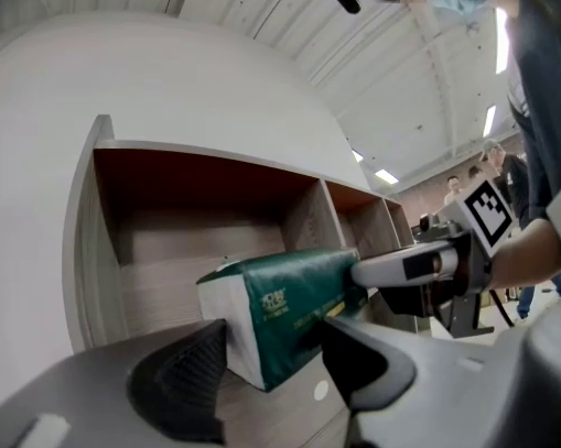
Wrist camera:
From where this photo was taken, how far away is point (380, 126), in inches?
79.2 in
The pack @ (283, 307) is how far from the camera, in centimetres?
8.6 cm
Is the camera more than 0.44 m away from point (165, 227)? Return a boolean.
false
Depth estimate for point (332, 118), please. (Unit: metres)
0.978 m
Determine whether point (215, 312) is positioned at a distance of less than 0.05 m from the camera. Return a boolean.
false
